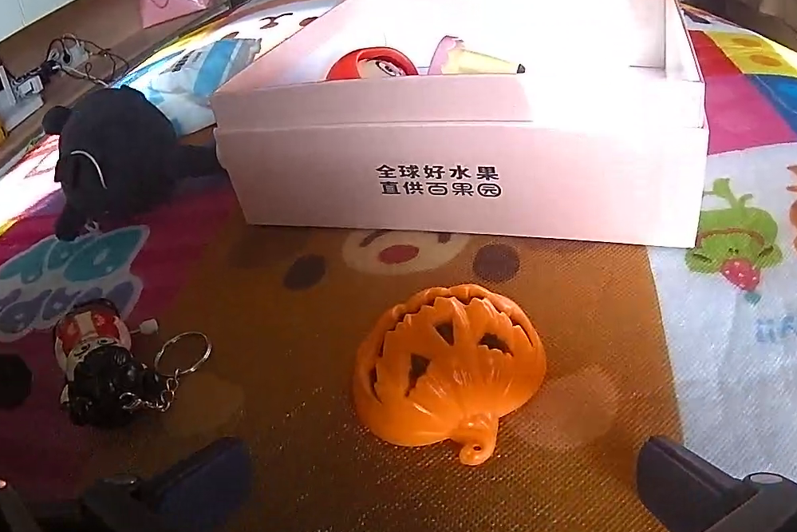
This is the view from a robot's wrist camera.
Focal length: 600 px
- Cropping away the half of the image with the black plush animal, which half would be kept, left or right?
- Right
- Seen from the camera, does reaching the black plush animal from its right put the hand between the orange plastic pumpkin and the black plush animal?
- Yes
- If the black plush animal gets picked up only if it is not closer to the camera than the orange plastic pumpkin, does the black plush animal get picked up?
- Yes
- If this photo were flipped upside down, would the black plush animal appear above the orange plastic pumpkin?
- No
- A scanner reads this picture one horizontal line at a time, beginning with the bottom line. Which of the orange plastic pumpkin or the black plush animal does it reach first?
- The orange plastic pumpkin
